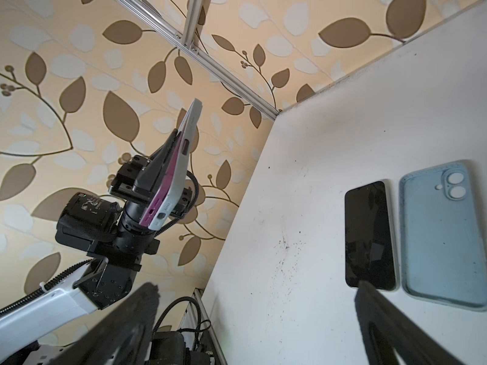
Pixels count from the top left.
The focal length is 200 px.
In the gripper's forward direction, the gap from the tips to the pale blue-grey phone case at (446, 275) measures 85 millimeters.
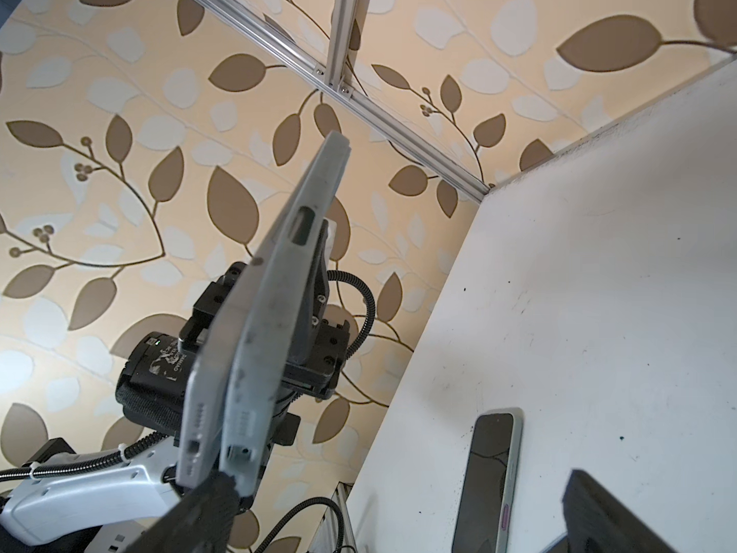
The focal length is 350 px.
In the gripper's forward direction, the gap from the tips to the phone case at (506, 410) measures 246 millimeters.
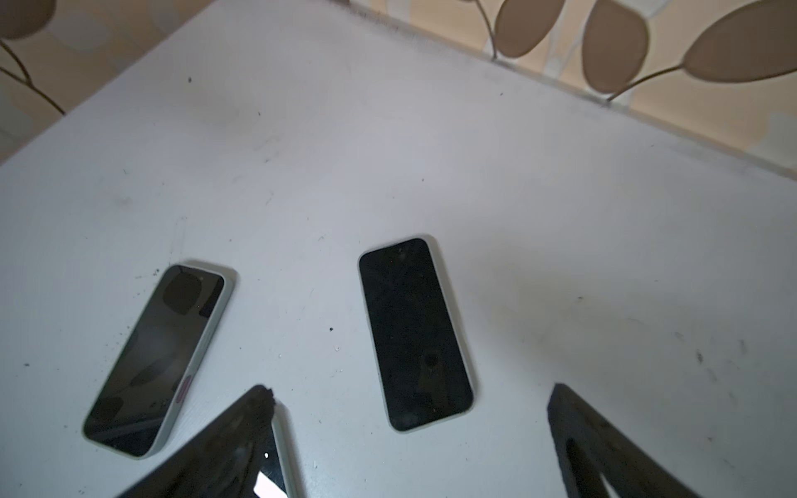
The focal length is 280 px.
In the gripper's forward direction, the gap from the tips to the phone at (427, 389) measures 94 millimeters.
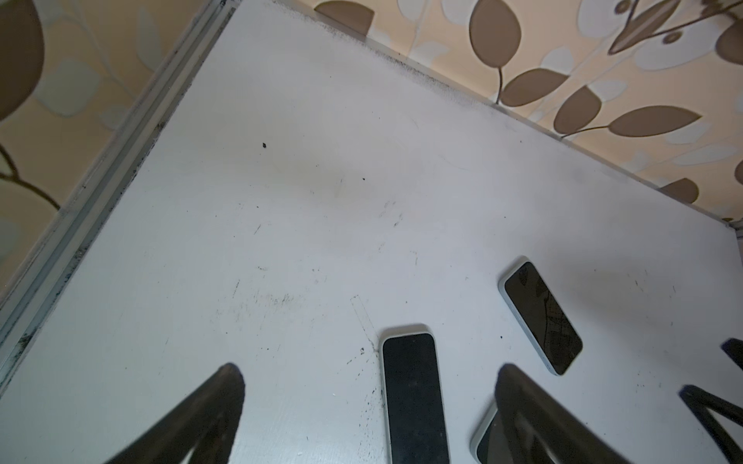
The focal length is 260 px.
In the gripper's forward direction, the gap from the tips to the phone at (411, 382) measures 141 millimeters.
